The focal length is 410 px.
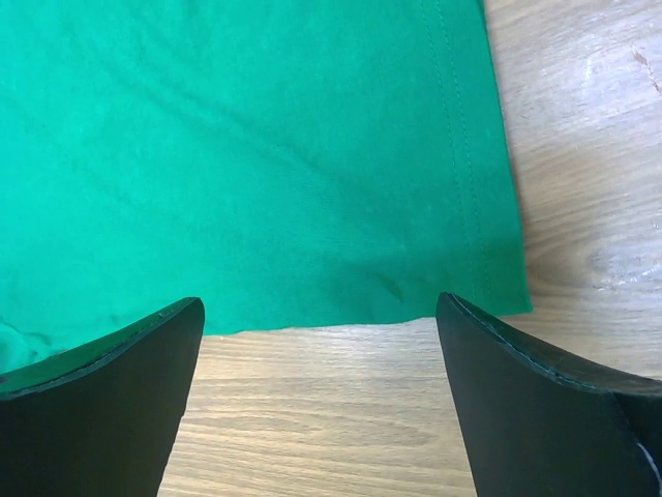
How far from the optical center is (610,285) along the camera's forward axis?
0.148 m

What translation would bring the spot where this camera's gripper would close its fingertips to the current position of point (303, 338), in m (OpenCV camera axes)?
(-0.011, 0.027, 0.071)

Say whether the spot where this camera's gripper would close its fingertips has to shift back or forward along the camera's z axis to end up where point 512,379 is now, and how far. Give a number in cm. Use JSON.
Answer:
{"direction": "back", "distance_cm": 6.2}

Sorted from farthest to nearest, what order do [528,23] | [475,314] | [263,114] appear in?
[263,114] > [528,23] > [475,314]

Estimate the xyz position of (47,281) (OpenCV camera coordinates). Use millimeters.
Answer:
(-231, 24, 327)

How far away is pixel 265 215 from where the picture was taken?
21.3cm

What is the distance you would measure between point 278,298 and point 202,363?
8.4cm

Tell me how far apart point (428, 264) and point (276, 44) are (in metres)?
0.123

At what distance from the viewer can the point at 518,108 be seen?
15.0 centimetres

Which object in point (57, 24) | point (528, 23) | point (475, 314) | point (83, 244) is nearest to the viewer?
point (475, 314)

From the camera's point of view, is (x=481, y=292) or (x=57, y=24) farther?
(x=57, y=24)

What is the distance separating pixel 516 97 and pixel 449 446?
6.16 inches

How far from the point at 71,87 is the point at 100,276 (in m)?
0.128

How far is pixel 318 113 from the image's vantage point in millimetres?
187

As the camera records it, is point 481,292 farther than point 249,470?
No

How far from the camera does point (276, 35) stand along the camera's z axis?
7.40 inches

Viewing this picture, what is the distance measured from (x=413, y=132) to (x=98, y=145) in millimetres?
208

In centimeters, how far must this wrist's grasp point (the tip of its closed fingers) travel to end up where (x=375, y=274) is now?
4.9

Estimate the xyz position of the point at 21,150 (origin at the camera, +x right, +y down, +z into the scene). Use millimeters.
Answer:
(-233, -75, 302)

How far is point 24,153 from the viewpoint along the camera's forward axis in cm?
30.1

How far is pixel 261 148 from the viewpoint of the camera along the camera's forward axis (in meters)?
0.205

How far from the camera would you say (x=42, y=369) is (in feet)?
0.269

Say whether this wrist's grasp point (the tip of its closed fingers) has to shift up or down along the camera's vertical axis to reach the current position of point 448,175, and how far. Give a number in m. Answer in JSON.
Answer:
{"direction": "up", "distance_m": 0.050}

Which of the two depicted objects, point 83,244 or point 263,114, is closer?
point 263,114

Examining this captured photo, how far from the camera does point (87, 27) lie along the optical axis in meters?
0.244

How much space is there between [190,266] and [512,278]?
0.178 metres

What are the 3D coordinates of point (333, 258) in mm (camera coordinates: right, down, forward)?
(0, 3, 199)
